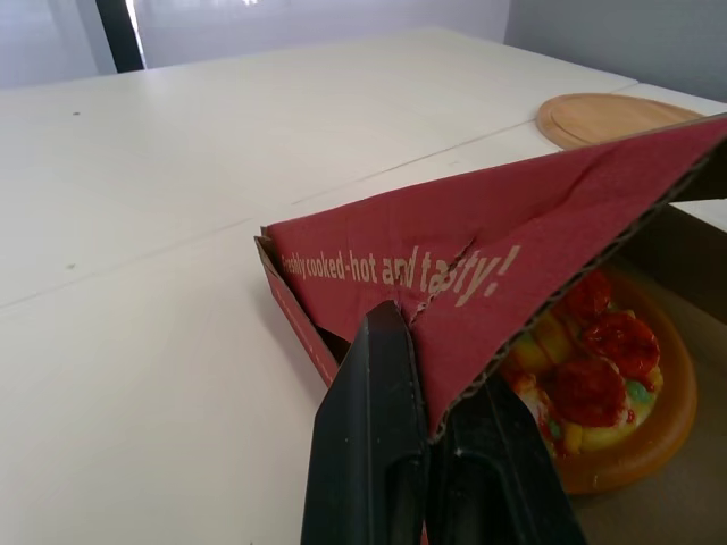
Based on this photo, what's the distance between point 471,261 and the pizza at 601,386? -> around 148 millimeters
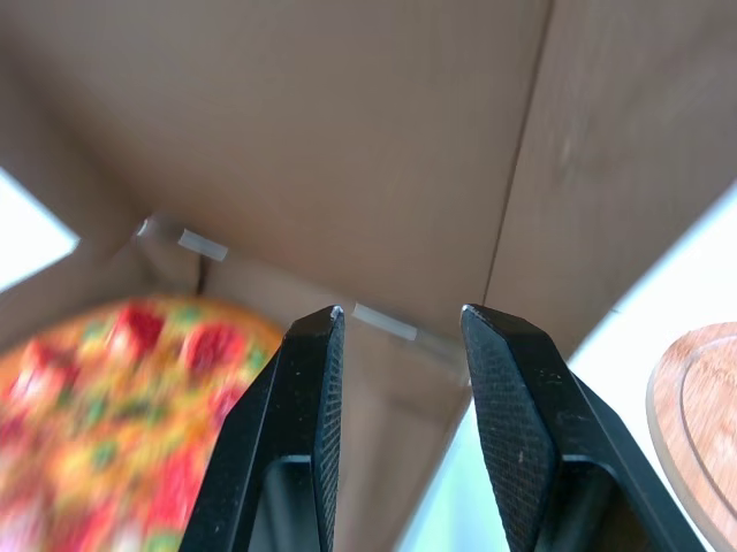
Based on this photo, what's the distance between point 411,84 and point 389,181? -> around 34 millimeters
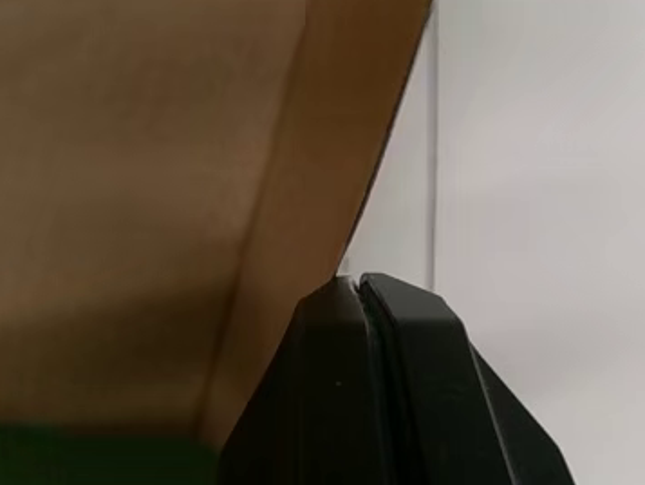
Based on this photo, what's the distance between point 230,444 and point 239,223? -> around 70 millimeters
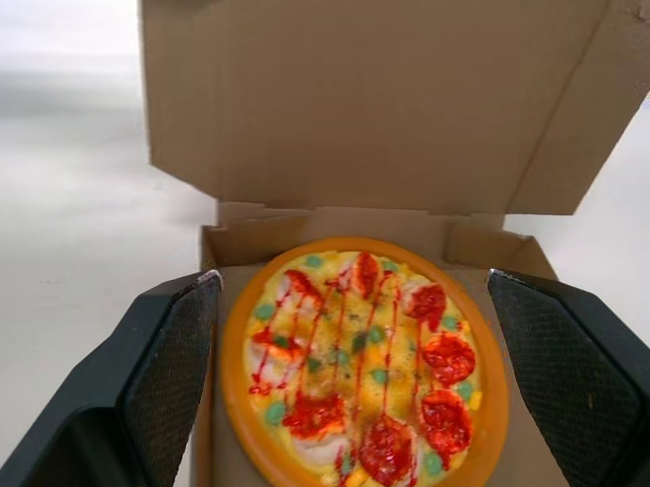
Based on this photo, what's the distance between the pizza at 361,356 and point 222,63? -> around 178 millimeters
